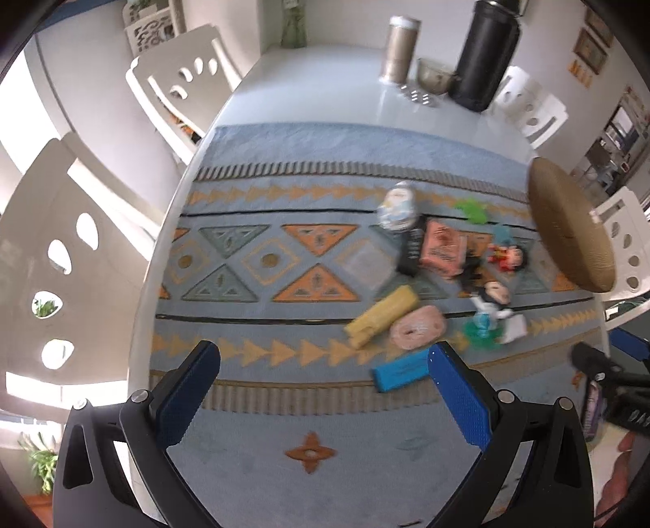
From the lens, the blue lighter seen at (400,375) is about 19.9 centimeters away.
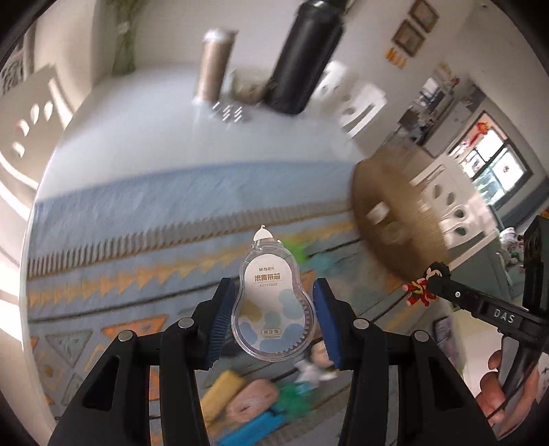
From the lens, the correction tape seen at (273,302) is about 10.8 centimeters away.
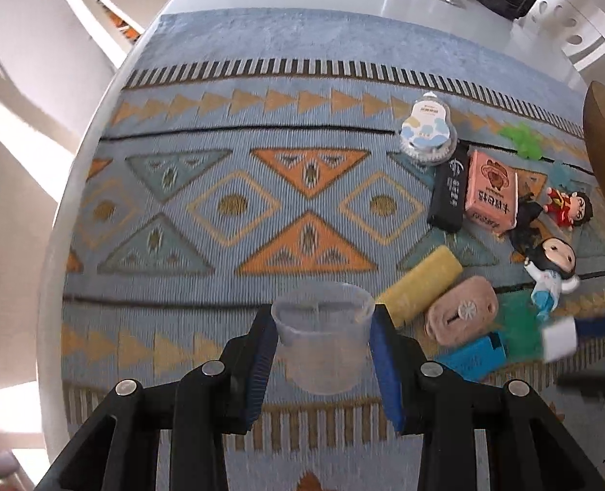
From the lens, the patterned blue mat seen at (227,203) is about 18.5 centimeters away.
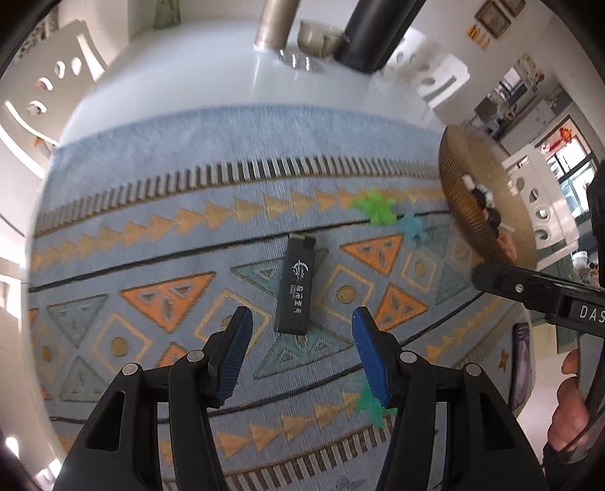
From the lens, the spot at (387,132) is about 31.1 centimeters away.
